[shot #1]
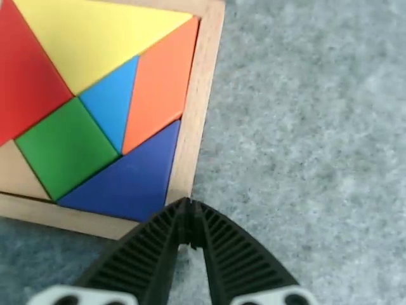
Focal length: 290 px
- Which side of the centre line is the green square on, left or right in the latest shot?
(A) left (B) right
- A
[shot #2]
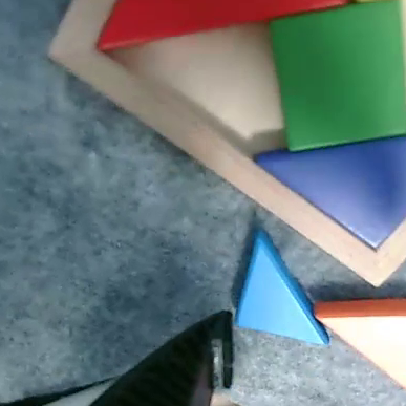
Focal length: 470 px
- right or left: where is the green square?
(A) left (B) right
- B
